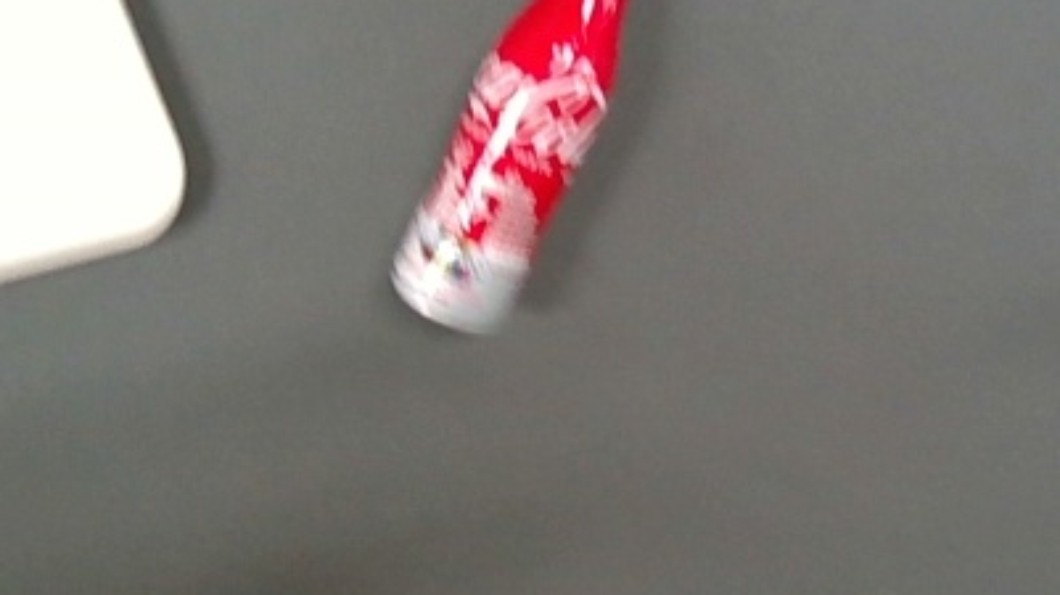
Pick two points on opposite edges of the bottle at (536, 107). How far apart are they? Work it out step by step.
Real span ~ 5.0 cm
Edges: (478, 79), (592, 134)
Span in the image = sqrt((592 - 478)**2 + (134 - 79)**2) = 127 px
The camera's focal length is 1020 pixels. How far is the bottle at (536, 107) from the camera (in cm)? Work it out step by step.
Depth = focal length * real span / span in the image = 1020 * 5.0 / 127 = 40.2 cm
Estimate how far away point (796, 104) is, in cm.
45.7
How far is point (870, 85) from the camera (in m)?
0.457
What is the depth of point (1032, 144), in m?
0.470
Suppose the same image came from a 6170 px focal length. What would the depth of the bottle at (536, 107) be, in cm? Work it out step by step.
Depth = focal length * real span / span in the image = 6170 * 5.0 / 127 = 242.9 cm
